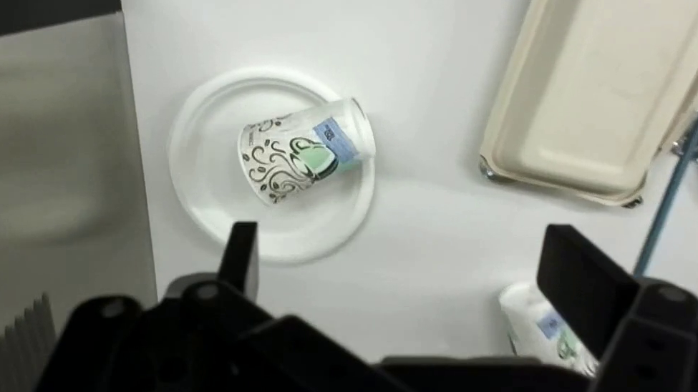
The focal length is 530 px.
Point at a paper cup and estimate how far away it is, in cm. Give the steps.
Position in the image: (309, 144)
Edges: (243, 172), (365, 116)
Size in the image = sqrt((365 - 243)^2 + (172 - 116)^2) = 134 px
True size ≈ 13.6 cm
Depth = focal length * true size / size in the image = 530 * 13.6 / 134 = 53.8 cm
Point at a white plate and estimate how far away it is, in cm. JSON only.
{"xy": [309, 223], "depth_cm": 60.0}
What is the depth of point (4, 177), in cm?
38.2
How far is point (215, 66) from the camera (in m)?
0.549
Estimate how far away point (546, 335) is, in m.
0.531
